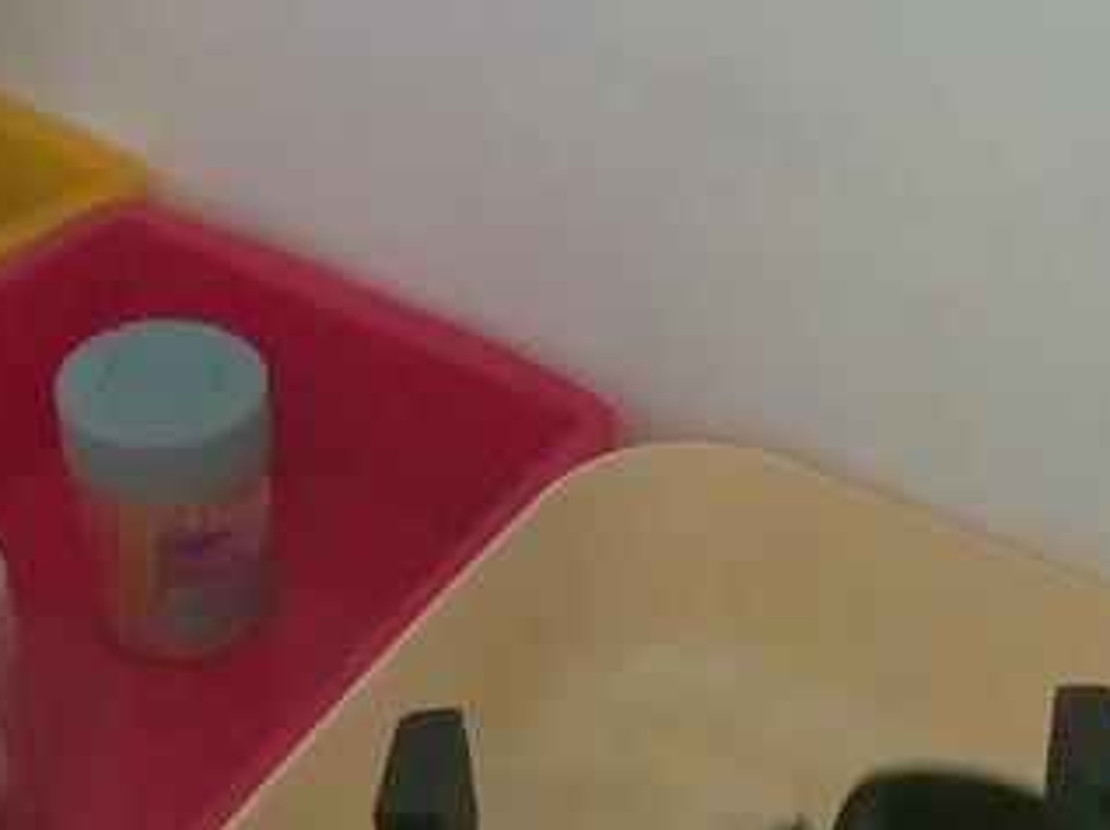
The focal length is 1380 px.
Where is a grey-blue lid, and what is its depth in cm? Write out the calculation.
Location: (159, 397)
Edges: (57, 411), (267, 411)
Apparent span = 267 − 57 = 210 px
True span ≈ 4.7 cm
Distance = focal length × true span / apparent span = 1380 × 4.7 / 210 = 30.9 cm
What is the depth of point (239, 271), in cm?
39.7
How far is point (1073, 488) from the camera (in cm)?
34.0
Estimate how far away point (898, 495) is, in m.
0.365
